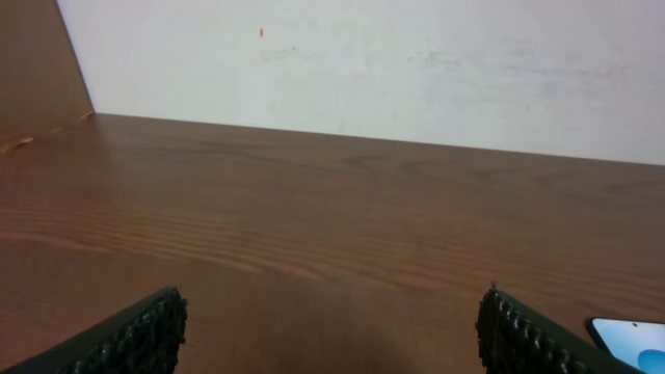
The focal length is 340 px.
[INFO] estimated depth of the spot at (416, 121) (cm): 58.6
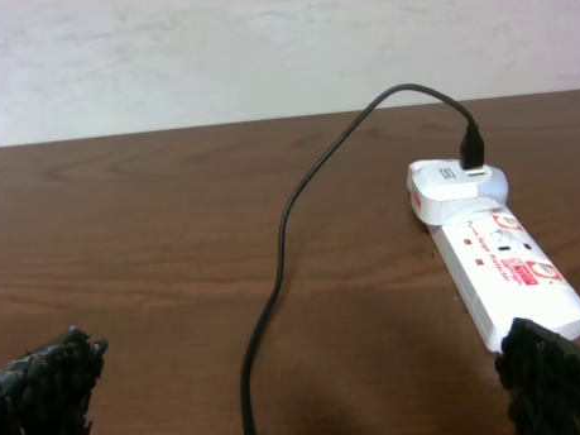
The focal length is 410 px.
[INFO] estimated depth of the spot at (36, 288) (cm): 35.0
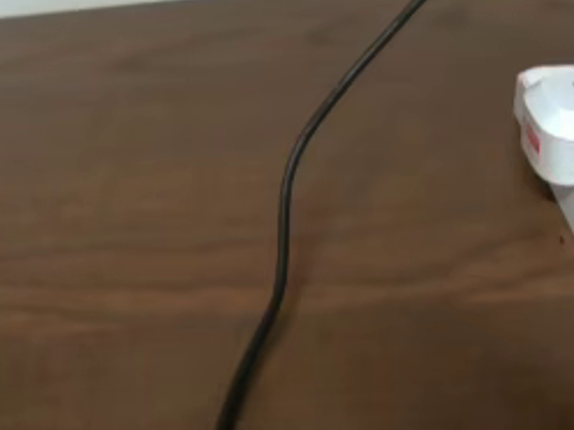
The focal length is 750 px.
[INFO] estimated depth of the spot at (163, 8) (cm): 58.8
